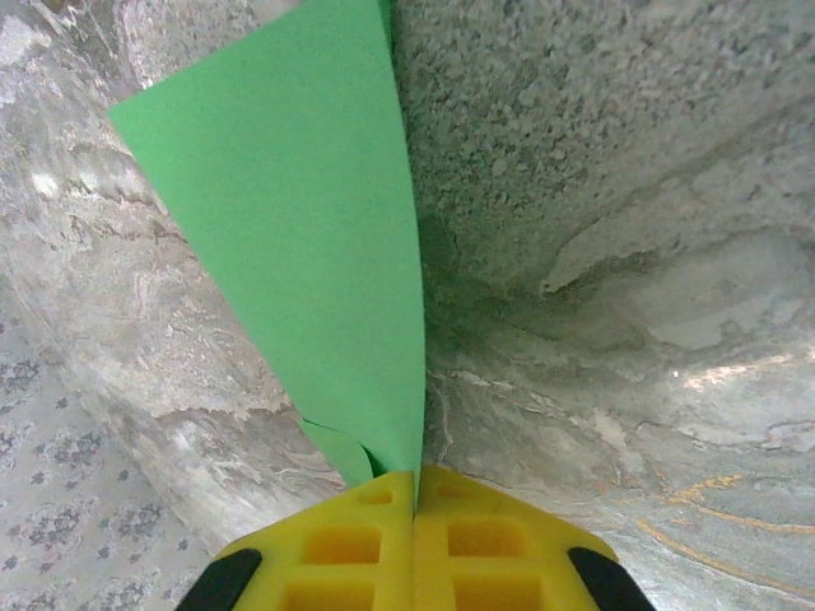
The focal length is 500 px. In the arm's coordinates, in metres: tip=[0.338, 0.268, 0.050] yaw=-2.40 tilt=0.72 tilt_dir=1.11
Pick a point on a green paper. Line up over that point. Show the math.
Green paper: pixel (270, 145)
Where the gripper would land: (504, 389)
Error right in the picture ≈ -0.056 m
Error up in the picture ≈ 0.047 m
Picture right, in the arm's axes = (cos(yaw), sin(yaw)) = (cos(-2.40), sin(-2.40)) = (-0.737, -0.675)
Picture up, in the arm's axes = (-sin(yaw), cos(yaw)) = (0.675, -0.737)
Move = error right * picture right + error up * picture up = -0.056 * (-0.737, -0.675) + 0.047 * (0.675, -0.737) = (0.073, 0.003) m
New position = tip + move = (0.338, 0.268) + (0.073, 0.003) = (0.411, 0.271) m
Distance to move = sqrt(0.073^2 + 0.003^2) = 0.073 m
Lined up to begin with (within 0.02 m)? 0.073 >= 0.02, so no
